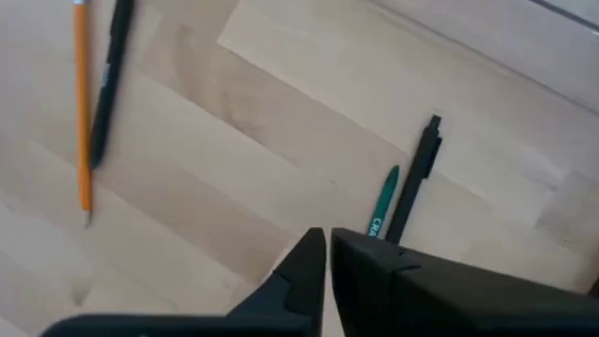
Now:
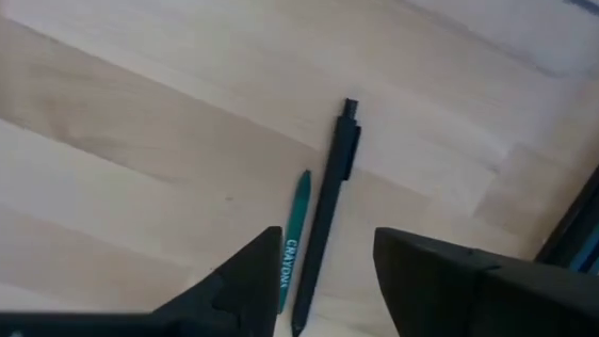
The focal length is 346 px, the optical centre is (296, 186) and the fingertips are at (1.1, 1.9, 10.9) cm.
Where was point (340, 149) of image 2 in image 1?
[423, 154]
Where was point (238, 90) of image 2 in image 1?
[353, 102]
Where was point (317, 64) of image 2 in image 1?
[413, 90]
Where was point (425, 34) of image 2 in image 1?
[496, 78]
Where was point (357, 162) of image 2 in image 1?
[436, 165]
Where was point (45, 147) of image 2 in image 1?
[214, 124]
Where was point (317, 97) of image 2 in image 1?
[409, 113]
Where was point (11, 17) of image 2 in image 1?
[219, 43]
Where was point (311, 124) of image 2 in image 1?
[404, 132]
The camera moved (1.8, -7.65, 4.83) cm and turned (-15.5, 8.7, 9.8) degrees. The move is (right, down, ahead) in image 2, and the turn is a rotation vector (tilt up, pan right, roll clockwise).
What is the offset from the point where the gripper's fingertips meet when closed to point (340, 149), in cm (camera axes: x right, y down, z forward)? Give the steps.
In image 1: (423, 154)
Lens distortion: small
With the camera's turn undone = (423, 154) rotated by (15.5, -8.7, -9.8) degrees = (357, 41)
Shift in y = 41 - 149 = -108 px
Pixels from centre = 41 - 186 = -145 px
Depth = (focal length × move down - pixels from centre × move ahead) / shift = (346 × (-7.65) - (-145) × 4.83) / (-108) = (-2646.9 - (-700.35)) / (-108) = -1946.55 / (-108) = 18.0 cm
Right of the camera = (x - centre x) × depth / focal length = (340 - 296) × 18.0 / 346 = 2.3 cm
Down from the camera = (y - centre y) × depth / focal length = (149 - 186) × 18.0 / 346 = -1.9 cm
Offset = (right, down, depth) - fingertips = (2.3, -1.9, 18.0) - (1.1, 1.9, 10.9) = (1.2, -3.8, 7.1) cm
Is that point where the fingertips would close? no
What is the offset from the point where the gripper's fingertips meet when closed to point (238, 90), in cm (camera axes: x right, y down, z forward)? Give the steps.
In image 1: (353, 102)
Lens distortion: small
With the camera's turn undone = (353, 102) rotated by (15.5, -8.7, -9.8) degrees = (278, -10)
Shift in y = -10 - 90 = -100 px
Pixels from centre = -10 - 186 = -196 px
Depth = (focal length × move down - pixels from centre × move ahead) / shift = (346 × (-7.65) - (-196) × 4.83) / (-100) = (-2646.9 - (-946.68)) / (-100) = -1700.22 / (-100) = 17.0 cm
Right of the camera = (x - centre x) × depth / focal length = (238 - 296) × 17.0 / 346 = -2.8 cm
Down from the camera = (y - centre y) × depth / focal length = (90 - 186) × 17.0 / 346 = -4.7 cm
Offset = (right, down, depth) - fingertips = (-2.8, -4.7, 17.0) - (1.1, 1.9, 10.9) = (-3.9, -6.6, 6.1) cm
Is that point where the fingertips would close? no
